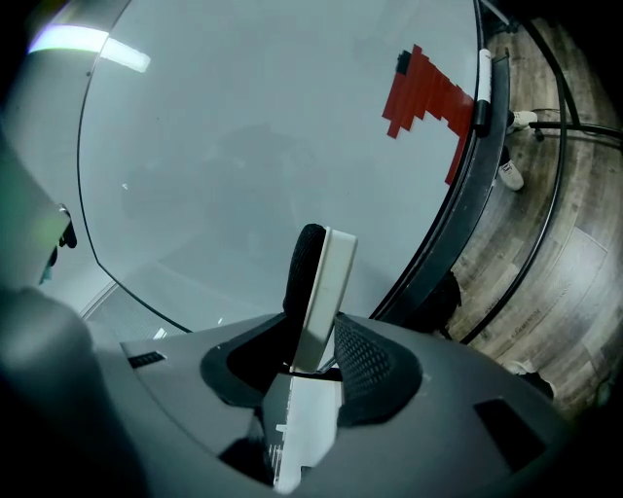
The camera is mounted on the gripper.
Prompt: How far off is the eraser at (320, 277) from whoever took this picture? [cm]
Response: Roughly 9.6cm

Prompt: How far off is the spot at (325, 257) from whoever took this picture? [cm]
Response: Roughly 9.5cm

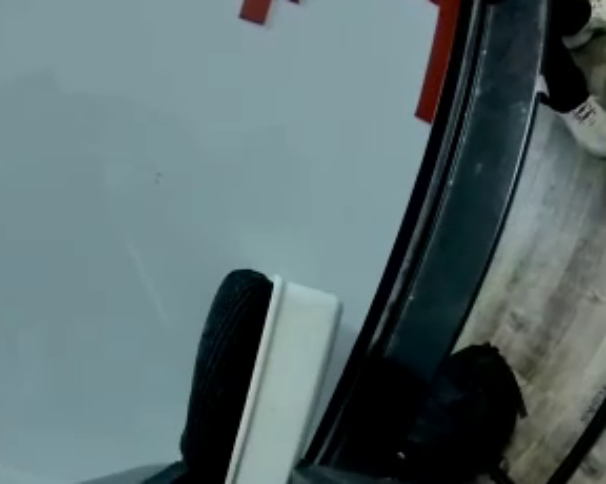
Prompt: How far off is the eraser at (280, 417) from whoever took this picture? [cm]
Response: Roughly 8.0cm

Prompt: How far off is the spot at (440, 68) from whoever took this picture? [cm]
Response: Roughly 12.8cm

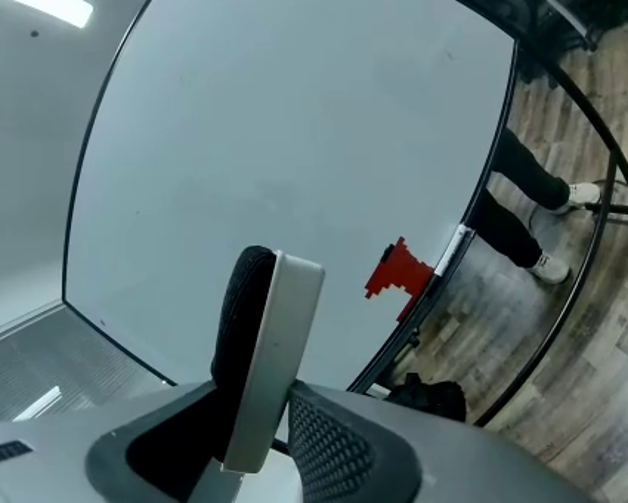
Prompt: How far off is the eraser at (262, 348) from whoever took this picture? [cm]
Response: Roughly 8.8cm

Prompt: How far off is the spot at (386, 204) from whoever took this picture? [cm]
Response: Roughly 37.0cm

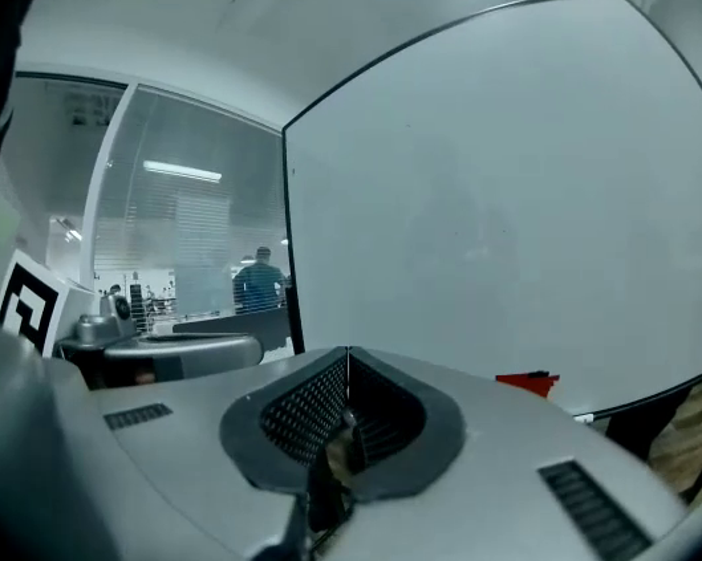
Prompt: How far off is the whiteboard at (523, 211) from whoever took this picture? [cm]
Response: Roughly 24.0cm

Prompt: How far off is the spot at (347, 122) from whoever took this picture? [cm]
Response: Roughly 40.8cm

